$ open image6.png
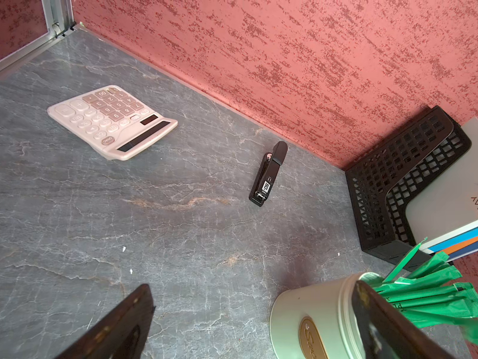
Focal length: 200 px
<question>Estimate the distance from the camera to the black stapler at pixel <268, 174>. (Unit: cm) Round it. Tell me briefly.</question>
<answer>Somewhere near 41cm.</answer>
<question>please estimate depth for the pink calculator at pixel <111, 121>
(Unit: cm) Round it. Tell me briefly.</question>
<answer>Depth: 33cm.</answer>
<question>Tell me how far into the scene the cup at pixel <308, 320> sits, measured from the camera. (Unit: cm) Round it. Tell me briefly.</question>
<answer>It's 24cm away.</answer>
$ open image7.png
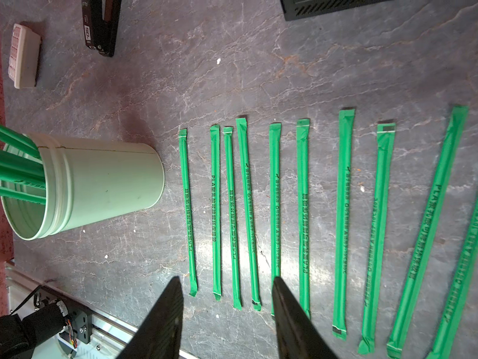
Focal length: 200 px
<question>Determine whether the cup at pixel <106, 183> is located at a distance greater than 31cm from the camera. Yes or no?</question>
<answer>no</answer>
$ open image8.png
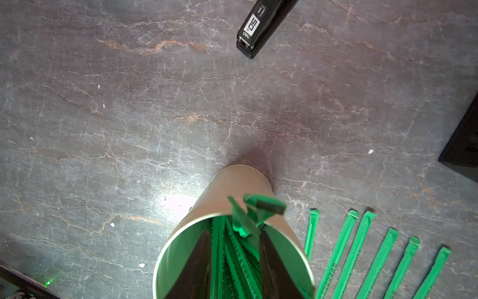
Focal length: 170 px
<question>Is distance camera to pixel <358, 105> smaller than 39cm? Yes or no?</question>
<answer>yes</answer>
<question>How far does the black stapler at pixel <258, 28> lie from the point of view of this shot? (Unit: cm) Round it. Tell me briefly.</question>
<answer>About 21cm.</answer>
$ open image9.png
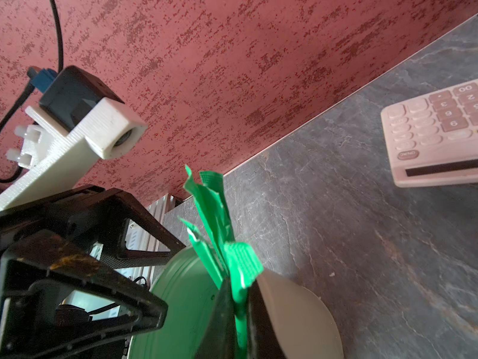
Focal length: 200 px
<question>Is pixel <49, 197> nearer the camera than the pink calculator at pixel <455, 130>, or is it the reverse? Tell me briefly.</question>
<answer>That would be pixel <49, 197>.</answer>
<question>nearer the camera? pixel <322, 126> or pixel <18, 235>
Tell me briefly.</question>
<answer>The closer one is pixel <18, 235>.</answer>
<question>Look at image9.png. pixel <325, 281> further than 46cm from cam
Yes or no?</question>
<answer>no</answer>
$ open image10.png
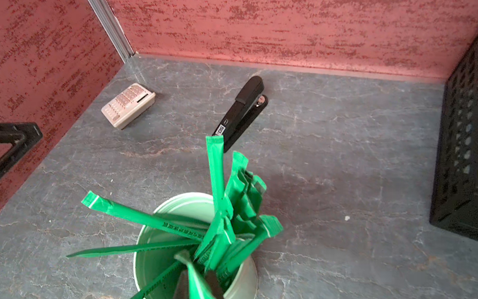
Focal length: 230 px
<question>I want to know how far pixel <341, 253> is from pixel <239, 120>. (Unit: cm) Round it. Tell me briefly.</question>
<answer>Around 27cm.</answer>
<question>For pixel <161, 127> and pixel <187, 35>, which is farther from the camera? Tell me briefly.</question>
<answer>pixel <187, 35></answer>
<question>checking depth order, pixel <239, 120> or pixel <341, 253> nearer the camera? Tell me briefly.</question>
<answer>Looks like pixel <341, 253>.</answer>
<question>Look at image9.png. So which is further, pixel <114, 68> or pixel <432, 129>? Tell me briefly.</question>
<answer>That would be pixel <114, 68>.</answer>
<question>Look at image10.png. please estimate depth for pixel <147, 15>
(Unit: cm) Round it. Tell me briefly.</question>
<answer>Roughly 61cm.</answer>
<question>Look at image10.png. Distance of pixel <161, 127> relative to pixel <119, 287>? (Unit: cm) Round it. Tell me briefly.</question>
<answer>Best guess: 30cm.</answer>
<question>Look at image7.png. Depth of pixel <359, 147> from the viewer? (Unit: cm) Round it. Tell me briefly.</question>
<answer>Approximately 22cm.</answer>
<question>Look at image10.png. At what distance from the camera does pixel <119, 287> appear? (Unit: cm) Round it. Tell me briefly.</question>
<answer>It's about 33cm away.</answer>
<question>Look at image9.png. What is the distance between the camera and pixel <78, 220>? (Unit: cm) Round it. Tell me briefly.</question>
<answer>About 14cm.</answer>
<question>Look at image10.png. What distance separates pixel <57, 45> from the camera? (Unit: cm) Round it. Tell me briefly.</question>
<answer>Somewhere near 54cm.</answer>
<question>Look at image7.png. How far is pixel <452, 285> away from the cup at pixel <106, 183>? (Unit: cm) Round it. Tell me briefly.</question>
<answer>Around 37cm, point to point.</answer>
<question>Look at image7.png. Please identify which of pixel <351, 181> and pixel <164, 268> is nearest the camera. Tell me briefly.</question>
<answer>Pixel <351, 181> is closer to the camera.</answer>
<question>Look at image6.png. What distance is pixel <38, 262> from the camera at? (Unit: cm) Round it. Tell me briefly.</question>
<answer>Around 24cm.</answer>
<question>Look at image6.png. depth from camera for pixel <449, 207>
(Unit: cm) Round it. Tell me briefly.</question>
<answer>Depth: 42cm.</answer>
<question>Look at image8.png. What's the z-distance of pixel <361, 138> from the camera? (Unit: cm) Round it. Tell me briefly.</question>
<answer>About 25cm.</answer>
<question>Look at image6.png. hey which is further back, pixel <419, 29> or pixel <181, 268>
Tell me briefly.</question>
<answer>Pixel <419, 29> is farther.</answer>
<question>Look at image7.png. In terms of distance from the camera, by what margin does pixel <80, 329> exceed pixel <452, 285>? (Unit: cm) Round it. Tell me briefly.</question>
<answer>Around 22cm, I think.</answer>
